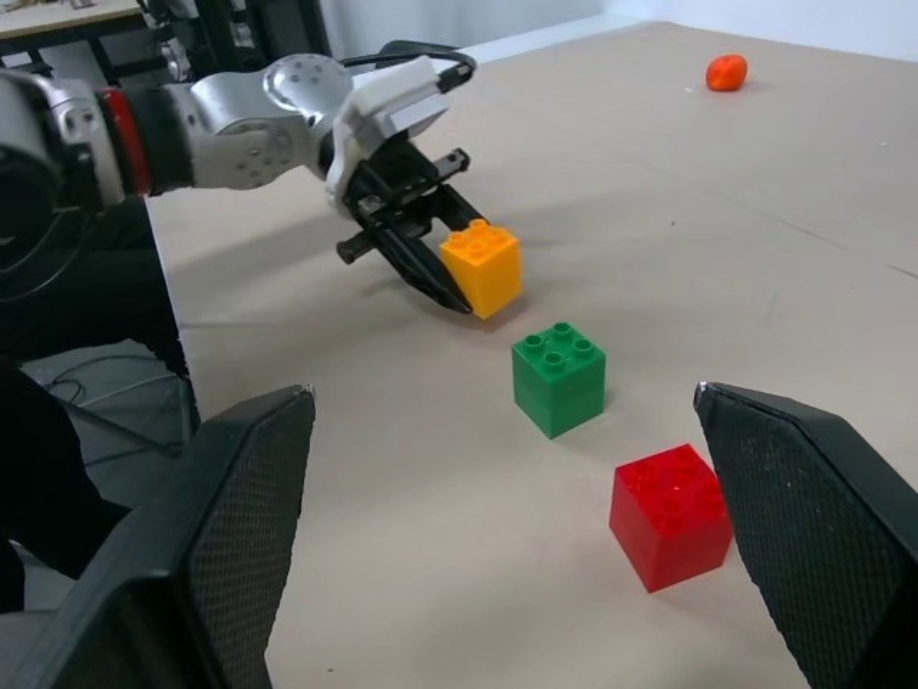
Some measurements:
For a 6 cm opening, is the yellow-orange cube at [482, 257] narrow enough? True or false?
True.
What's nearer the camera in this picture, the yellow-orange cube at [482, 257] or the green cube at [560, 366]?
The green cube.
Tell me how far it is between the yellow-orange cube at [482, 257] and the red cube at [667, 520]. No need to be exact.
16 cm.
